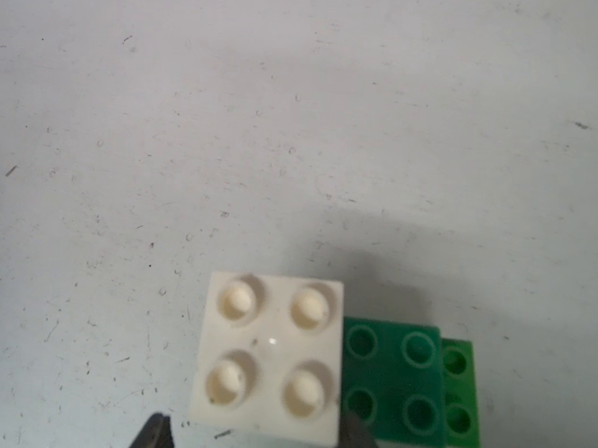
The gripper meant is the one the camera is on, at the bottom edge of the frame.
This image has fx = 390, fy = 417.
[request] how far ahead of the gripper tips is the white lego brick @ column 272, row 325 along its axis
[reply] 0.5 centimetres.
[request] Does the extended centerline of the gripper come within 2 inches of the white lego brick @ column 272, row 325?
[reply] Yes.
